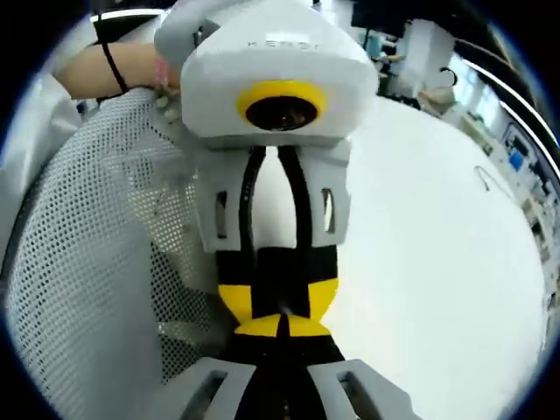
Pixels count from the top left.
Input: Depth of the point at <421, 187> minus depth of the point at <431, 231>? Tell me briefly.
Output: by 4.5 centimetres
Input: What's the spatial distance between the point at <374, 284> and the point at <365, 204>? Tell me briefly.
Output: Around 9.5 centimetres.
Input: Compare the depth of the point at <334, 312> and the point at <332, 234>; which is closer to the camera? Tell me briefly.
Output: The point at <332, 234> is closest.
Input: Tell which is farther away: the point at <365, 204> or the point at <388, 326>. Tell me briefly.
Output: I'd go with the point at <365, 204>.
